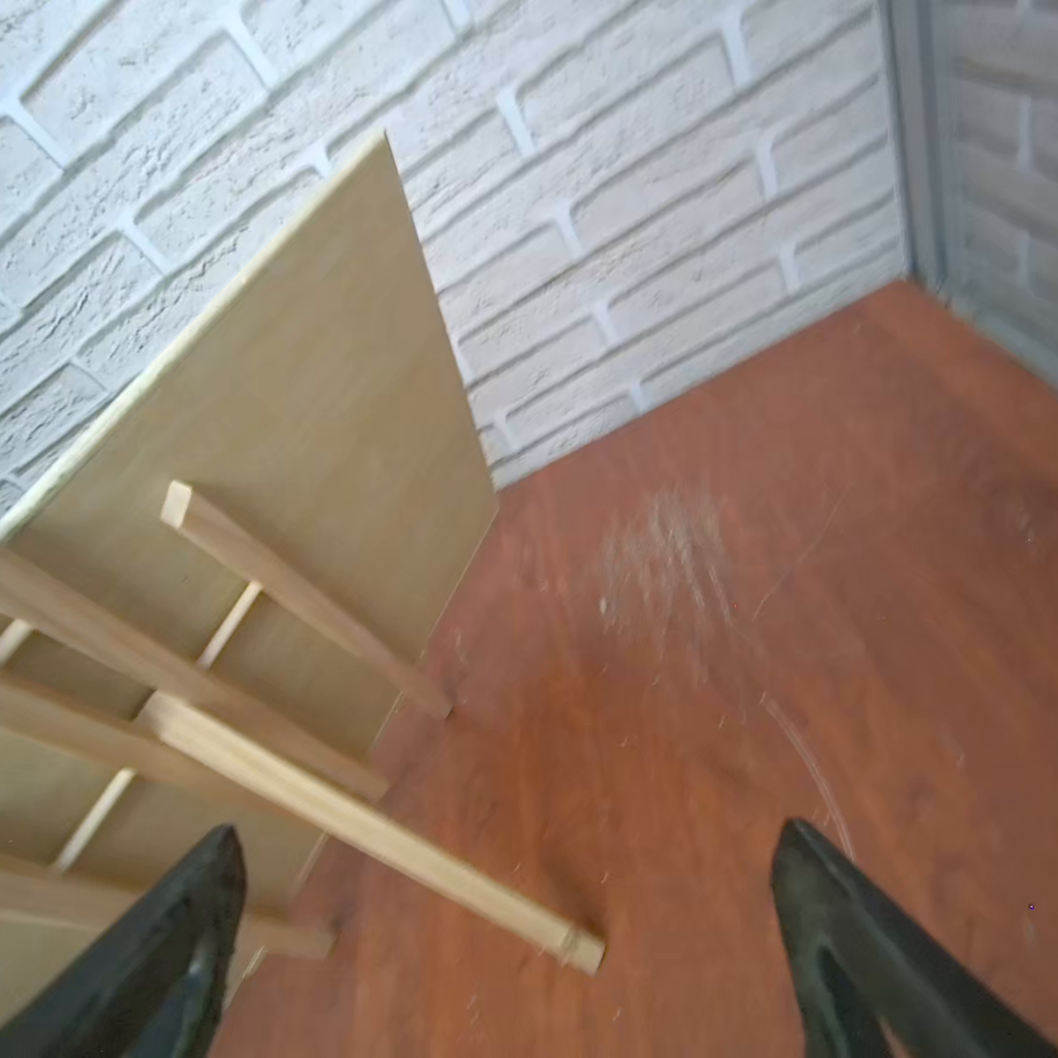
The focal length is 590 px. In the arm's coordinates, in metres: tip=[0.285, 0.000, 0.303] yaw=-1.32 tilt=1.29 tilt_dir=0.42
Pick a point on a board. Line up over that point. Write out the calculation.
Board: pixel (317, 366)
Where the gripper would land: (831, 1055)
Offset right in the picture ≈ -0.090 m
Offset up in the picture ≈ 0.188 m
Picture right, in the arm's axes = (cos(yaw), sin(yaw)) = (cos(-1.32), sin(-1.32)) = (0.248, -0.969)
Picture up, in the arm's axes = (-sin(yaw), cos(yaw)) = (0.969, 0.248)
Move = offset right · picture right + offset up · picture up = -0.090 · (0.248, -0.969) + 0.188 · (0.969, 0.248) = (0.160, 0.134) m
Target = tip + move = (0.285, 0.000) + (0.160, 0.134) = (0.445, 0.134) m
Length of the move = √(0.160² + 0.134²) = 0.209 m
Lined up before moving (within 0.02 m)? 0.209 ≥ 0.02, so no
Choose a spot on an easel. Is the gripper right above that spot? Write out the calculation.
Easel: pixel (160, 667)
Where the gripper would land: (831, 1055)
Offset right in the picture ≈ -0.153 m
Offset up in the picture ≈ 0.084 m
Picture right, in the arm's axes = (cos(yaw), sin(yaw)) = (cos(-1.32), sin(-1.32)) = (0.248, -0.969)
Picture up, in the arm's axes = (-sin(yaw), cos(yaw)) = (0.969, 0.248)
Move = offset right · picture right + offset up · picture up = -0.153 · (0.248, -0.969) + 0.084 · (0.969, 0.248) = (0.043, 0.169) m
Target = tip + move = (0.285, 0.000) + (0.043, 0.169) = (0.328, 0.169) m
Length of the move = √(0.043² + 0.169²) = 0.174 m
Lined up (within 0.02 m)? 0.174 ≥ 0.02, so no
